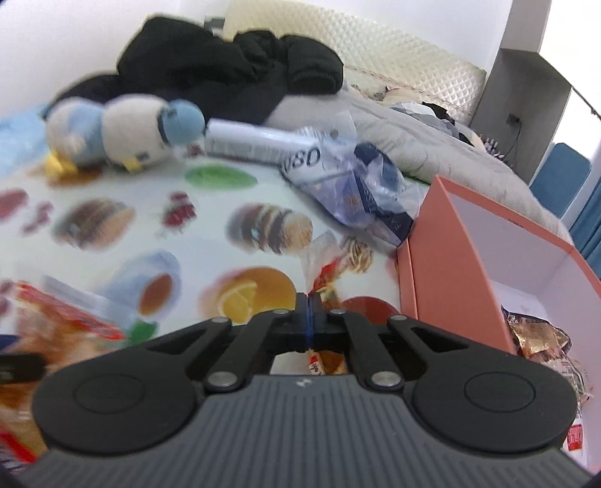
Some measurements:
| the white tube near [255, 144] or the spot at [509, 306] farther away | the white tube near [255, 144] |
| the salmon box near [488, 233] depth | 320 mm |
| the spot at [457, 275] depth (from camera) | 185 mm |
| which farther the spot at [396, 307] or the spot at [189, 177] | the spot at [189, 177] |
